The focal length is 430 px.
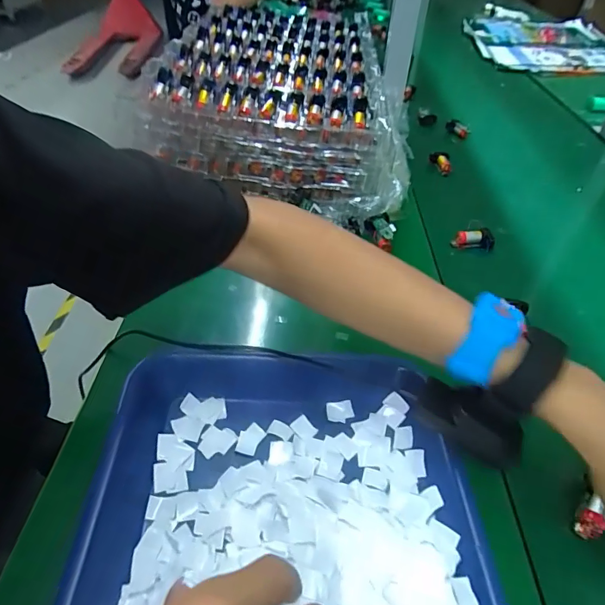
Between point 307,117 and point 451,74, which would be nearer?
point 307,117

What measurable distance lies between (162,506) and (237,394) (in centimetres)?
10.1

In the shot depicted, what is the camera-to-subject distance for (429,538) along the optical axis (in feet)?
0.95

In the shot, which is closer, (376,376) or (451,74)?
(376,376)

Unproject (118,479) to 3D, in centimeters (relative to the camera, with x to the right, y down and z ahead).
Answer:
(-14.0, 13.4, 32.4)

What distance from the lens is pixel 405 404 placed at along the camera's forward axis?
0.37 m

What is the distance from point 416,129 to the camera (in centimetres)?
88.6

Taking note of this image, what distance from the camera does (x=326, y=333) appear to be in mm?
438

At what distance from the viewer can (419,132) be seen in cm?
88.2

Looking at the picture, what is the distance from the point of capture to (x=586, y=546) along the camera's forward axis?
360 mm

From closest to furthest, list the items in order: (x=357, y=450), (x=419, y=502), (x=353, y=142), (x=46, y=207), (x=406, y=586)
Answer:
(x=46, y=207) < (x=406, y=586) < (x=419, y=502) < (x=357, y=450) < (x=353, y=142)

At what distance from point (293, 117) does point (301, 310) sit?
0.823 feet

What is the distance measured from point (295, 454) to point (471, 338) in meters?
0.16

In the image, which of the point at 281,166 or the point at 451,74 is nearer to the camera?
the point at 281,166

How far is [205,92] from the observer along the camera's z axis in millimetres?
525

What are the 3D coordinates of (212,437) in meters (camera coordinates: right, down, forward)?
(-0.071, 0.106, 0.338)

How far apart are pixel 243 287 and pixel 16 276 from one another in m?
0.24

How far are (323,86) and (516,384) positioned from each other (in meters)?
0.52

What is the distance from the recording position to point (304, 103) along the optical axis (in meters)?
0.53

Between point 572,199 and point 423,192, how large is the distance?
0.23 metres

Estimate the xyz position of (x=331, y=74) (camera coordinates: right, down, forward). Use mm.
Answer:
(41, -326, 613)

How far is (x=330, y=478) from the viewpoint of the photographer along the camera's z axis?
12.68 inches

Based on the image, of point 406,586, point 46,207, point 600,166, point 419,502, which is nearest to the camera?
point 46,207
